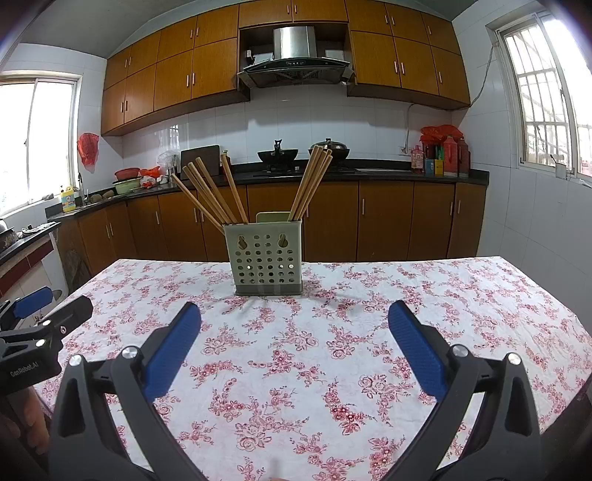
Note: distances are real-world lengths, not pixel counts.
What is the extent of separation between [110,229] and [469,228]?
295.6cm

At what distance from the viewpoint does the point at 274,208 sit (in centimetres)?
155.0

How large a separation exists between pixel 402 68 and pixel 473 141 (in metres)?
0.909

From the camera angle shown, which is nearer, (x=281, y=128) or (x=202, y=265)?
(x=202, y=265)

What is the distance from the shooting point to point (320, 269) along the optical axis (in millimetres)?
518

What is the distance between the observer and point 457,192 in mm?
1408

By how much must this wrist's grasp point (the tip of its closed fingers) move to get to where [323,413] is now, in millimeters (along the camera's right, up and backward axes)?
(29, -148, -63)

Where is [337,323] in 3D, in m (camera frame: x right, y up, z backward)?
(0.067, -0.130, -0.339)

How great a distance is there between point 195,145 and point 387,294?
2.208 metres

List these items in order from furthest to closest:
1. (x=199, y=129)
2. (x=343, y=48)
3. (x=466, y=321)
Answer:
(x=199, y=129), (x=343, y=48), (x=466, y=321)

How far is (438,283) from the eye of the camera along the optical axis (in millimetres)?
419

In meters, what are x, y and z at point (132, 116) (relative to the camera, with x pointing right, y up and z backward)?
(-1.548, 1.192, -1.502)

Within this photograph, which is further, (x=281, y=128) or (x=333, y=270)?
(x=281, y=128)

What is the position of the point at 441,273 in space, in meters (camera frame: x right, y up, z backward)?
(0.353, -0.076, -0.461)

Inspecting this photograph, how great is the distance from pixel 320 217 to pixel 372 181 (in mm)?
435

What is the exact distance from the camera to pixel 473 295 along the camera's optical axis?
357 mm

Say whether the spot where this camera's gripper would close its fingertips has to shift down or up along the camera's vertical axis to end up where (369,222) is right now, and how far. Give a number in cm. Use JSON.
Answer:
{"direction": "up", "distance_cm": 16.8}

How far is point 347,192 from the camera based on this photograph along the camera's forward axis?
4.879 feet

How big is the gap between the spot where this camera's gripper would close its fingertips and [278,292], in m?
0.300

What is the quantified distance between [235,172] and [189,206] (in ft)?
2.017

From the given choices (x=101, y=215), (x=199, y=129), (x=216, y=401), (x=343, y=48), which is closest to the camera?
(x=216, y=401)

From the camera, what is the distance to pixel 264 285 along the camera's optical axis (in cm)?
41.7

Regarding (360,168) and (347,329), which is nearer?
(347,329)

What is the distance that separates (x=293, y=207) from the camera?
352 millimetres

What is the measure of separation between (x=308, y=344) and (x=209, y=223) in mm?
1491

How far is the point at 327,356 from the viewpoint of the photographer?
0.905ft

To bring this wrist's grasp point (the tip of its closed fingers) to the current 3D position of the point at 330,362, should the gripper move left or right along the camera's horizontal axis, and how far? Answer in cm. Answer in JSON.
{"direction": "right", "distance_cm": 4.6}
